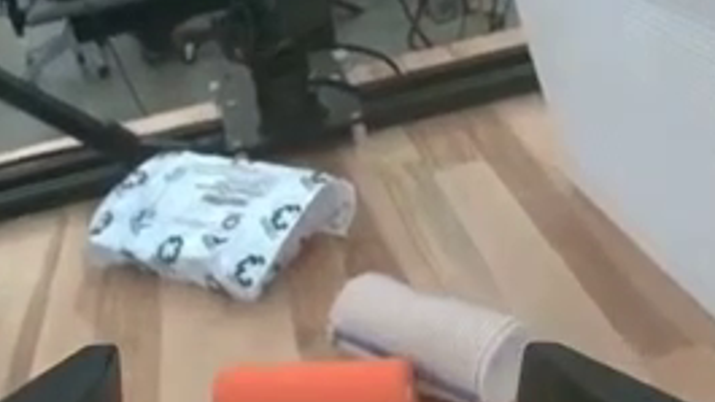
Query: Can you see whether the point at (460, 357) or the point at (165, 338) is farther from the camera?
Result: The point at (165, 338).
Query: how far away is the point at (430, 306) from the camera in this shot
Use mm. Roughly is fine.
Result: 486 millimetres.
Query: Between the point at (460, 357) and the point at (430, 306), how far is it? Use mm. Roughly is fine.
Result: 39 millimetres.
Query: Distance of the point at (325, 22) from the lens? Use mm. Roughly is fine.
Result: 757 millimetres.
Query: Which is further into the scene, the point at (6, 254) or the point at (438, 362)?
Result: The point at (6, 254).
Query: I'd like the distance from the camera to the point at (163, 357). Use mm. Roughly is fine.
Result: 551 millimetres.
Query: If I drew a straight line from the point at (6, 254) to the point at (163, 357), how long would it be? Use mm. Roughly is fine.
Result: 247 millimetres.
